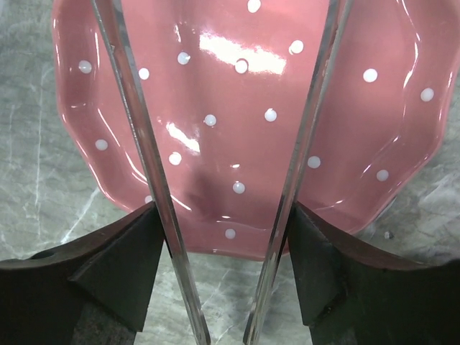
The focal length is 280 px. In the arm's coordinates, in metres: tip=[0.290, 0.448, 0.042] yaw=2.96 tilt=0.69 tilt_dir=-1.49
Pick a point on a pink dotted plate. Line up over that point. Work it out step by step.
Pink dotted plate: at (237, 137)
Spot straight below the gripper: (232, 197)
Gap right in the image ≈ 0.004 m
Gap up in the image ≈ 0.034 m
Image right, in the arm's axes = (cos(yaw), sin(yaw)) = (cos(2.96), sin(2.96)) = (-0.984, 0.181)
Image up, in the arm's axes = (-sin(yaw), cos(yaw)) = (-0.181, -0.984)
Move = gap right · image right + gap up · image up = 0.004 · (-0.984, 0.181) + 0.034 · (-0.181, -0.984) = (-0.010, -0.033) m
New position = tip + move = (0.290, 0.448) + (-0.010, -0.033) = (0.280, 0.415) m
Distance to move = √((-0.010)² + (-0.033)²) = 0.034 m
Lined up to begin with (within 0.02 m)? 0.034 ≥ 0.02, so no
